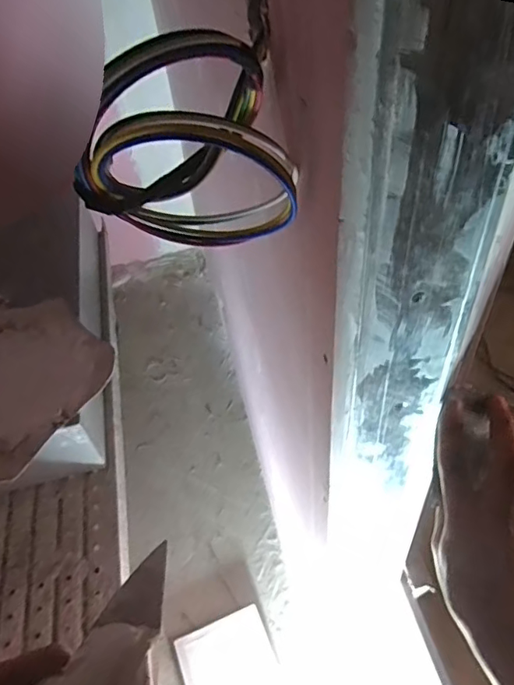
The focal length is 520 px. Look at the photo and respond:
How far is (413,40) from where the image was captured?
0.189 m

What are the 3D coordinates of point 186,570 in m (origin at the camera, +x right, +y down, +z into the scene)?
(-0.196, 0.634, 1.432)

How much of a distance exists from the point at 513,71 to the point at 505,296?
1880mm

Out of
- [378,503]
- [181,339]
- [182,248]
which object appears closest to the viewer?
[378,503]

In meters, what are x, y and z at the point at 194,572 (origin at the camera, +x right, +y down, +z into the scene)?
(-0.174, 0.637, 1.430)

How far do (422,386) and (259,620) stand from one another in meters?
1.191

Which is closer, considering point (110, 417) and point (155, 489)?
point (110, 417)

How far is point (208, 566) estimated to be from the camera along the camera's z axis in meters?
1.444

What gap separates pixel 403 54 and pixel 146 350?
1.879m

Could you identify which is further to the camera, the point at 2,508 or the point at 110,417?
the point at 110,417

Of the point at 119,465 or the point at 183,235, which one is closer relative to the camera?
the point at 183,235

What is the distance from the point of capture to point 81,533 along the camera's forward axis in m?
1.193

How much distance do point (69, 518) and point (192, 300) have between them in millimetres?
1085

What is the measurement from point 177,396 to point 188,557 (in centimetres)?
57.7

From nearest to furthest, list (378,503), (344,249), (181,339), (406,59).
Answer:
(406,59), (344,249), (378,503), (181,339)

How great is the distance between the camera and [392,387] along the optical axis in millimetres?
353

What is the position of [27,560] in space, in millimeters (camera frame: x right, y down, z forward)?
(-511, 487, 1151)

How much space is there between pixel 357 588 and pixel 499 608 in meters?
1.157

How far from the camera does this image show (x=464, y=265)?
0.281m

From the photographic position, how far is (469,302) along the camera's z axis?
0.305 m

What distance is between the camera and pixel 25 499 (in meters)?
1.264

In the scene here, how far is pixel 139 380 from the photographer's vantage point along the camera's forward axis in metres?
1.895

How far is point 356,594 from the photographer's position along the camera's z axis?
54.35 inches
